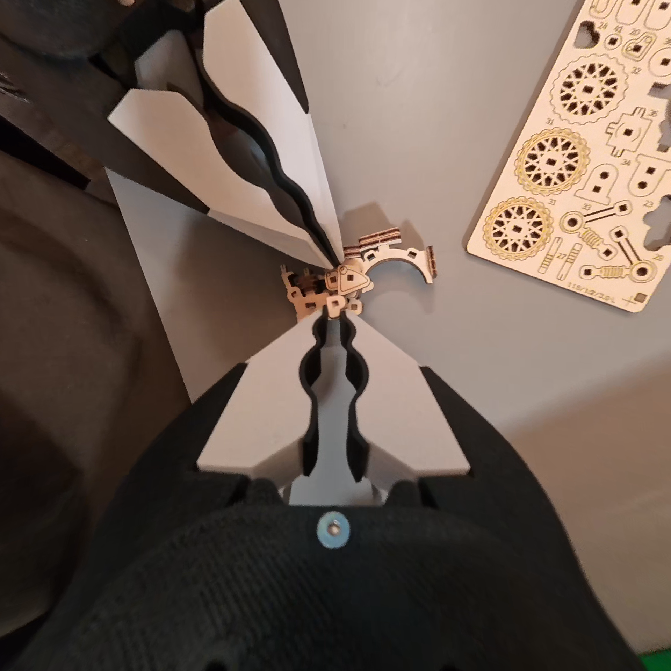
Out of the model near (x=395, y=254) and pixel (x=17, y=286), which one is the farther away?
pixel (x=17, y=286)

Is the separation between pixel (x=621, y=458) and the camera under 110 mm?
no

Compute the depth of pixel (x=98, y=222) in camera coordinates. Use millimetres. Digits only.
228

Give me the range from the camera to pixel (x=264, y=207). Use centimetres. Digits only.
12.2

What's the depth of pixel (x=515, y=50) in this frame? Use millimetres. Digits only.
151

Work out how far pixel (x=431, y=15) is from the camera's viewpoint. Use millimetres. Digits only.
159

